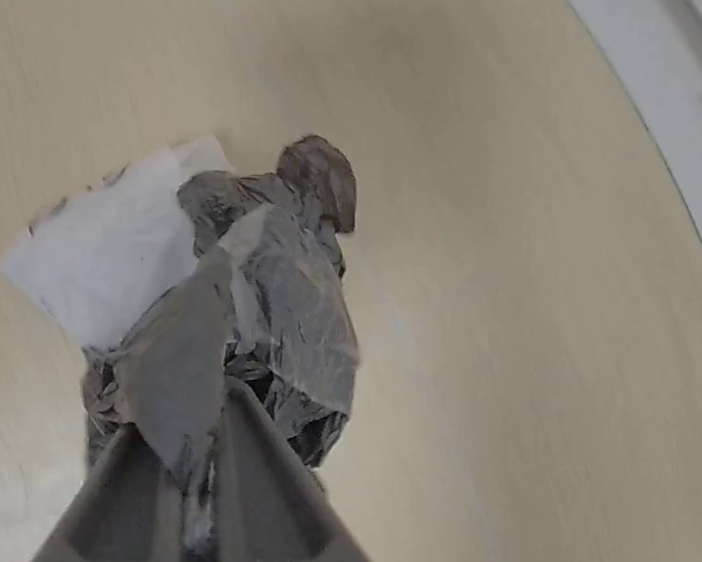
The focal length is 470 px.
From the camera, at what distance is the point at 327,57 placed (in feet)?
0.804

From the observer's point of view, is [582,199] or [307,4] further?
[582,199]

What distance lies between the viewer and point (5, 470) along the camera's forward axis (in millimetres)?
175

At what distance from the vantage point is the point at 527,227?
0.934 feet

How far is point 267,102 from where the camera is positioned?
23.0 cm

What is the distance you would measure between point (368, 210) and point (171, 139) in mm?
107

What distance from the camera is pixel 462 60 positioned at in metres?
0.280

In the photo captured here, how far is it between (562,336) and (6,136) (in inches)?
12.80

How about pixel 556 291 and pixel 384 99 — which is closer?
pixel 384 99

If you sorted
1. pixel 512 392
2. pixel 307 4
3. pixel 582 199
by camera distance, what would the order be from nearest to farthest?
pixel 307 4
pixel 512 392
pixel 582 199

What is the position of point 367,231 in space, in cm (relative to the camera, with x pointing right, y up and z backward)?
(0.9, 2.5, -24.5)

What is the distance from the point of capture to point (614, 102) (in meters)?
0.330

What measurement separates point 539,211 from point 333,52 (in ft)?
0.508

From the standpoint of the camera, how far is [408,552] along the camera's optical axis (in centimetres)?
24.4

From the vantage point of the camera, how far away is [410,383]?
0.249m

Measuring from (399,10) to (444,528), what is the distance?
29.1 cm

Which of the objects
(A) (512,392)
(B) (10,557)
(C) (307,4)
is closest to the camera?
(B) (10,557)

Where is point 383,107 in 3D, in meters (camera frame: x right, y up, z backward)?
(0.021, 0.094, -0.255)

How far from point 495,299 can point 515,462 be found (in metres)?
0.090

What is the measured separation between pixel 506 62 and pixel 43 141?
0.939 ft

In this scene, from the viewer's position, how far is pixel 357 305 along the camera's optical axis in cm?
24.1

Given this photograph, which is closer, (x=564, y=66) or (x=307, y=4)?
(x=307, y=4)

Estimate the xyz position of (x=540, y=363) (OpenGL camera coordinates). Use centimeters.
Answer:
(10.8, -4.9, -28.0)
